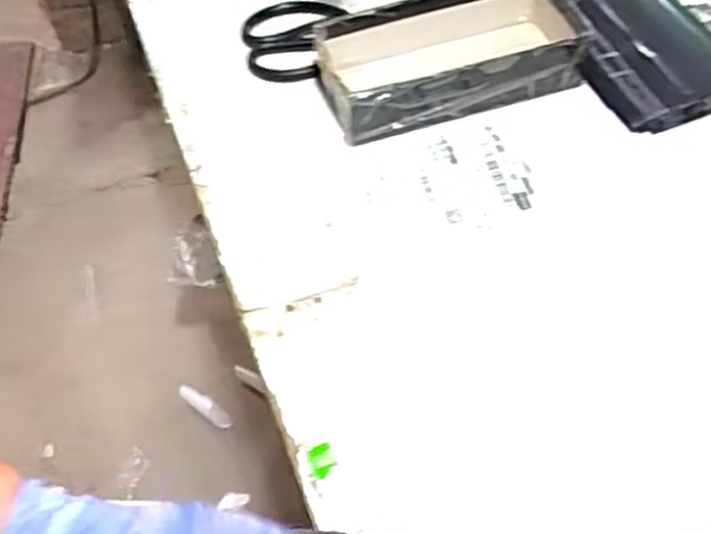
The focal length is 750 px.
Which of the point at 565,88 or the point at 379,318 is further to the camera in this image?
the point at 565,88

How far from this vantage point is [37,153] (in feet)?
5.826

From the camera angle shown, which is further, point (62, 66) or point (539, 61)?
point (62, 66)

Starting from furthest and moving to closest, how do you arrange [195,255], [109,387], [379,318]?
[109,387]
[195,255]
[379,318]

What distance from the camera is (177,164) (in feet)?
5.509

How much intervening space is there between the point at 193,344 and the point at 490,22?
971 millimetres

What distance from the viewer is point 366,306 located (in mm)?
541

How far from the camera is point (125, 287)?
5.037 ft

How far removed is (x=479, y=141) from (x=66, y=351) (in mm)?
1190

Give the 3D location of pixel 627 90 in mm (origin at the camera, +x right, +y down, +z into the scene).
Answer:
(232, -151, 639)

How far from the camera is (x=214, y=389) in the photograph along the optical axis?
1435mm

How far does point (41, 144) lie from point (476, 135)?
57.99 inches

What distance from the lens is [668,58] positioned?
0.661m

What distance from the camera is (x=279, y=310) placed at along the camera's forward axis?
0.533m

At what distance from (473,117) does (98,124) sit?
1.423 m

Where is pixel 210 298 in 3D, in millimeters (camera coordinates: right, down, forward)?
(-284, 62, 1457)

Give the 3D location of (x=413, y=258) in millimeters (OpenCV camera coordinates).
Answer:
(43, -6, 558)

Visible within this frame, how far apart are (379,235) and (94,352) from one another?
1121mm

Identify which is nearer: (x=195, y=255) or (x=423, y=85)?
(x=423, y=85)

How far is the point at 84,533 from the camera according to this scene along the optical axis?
27.5 cm

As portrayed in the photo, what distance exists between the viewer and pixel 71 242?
1.595 meters

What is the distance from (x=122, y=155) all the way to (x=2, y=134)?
35.1 centimetres

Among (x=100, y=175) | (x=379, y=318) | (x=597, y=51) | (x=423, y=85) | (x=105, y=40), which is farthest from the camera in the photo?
(x=105, y=40)
